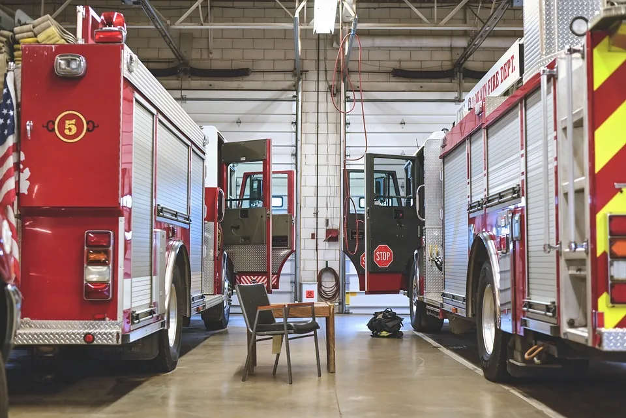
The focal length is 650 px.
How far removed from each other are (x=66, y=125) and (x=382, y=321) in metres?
5.80

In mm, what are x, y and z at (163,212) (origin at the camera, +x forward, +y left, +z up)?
(5695, 1307, -29)

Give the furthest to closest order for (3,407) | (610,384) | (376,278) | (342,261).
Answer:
1. (342,261)
2. (376,278)
3. (610,384)
4. (3,407)

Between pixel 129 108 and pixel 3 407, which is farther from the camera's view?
pixel 129 108

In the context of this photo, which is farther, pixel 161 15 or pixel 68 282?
pixel 161 15

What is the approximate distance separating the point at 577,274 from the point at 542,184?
784 millimetres

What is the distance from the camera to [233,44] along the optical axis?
13.9m

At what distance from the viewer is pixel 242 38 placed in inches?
547

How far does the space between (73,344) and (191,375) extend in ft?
5.75

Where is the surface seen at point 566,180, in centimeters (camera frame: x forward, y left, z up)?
(383, -150, 17)

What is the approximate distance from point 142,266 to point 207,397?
1.12 m

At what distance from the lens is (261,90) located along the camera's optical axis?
13758mm

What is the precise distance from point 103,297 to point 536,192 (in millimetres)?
3042

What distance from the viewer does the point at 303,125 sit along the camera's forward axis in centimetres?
1366

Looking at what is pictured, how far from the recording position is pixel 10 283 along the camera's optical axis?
2848 mm

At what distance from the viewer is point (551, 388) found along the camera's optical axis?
5.24 metres

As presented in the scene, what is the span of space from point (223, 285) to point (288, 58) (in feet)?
20.9

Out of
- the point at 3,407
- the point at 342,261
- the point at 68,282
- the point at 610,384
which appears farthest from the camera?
the point at 342,261

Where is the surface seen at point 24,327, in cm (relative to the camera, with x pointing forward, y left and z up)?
(436, 194, -80)

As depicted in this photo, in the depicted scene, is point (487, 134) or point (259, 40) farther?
point (259, 40)

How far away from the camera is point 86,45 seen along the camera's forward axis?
4.51m

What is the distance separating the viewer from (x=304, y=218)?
1343 cm

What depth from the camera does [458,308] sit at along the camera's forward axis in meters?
6.52
